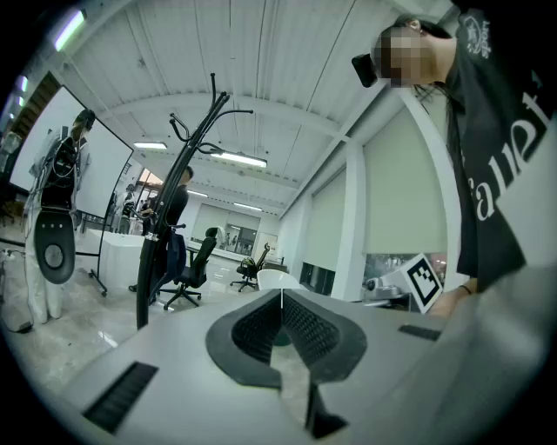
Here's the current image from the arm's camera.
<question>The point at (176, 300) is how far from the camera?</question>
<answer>1.45 meters</answer>
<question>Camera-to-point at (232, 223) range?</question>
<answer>4.82 meters</answer>
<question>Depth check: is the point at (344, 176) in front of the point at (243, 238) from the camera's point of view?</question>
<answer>yes</answer>
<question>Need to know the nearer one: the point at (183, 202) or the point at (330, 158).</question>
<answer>the point at (183, 202)</answer>
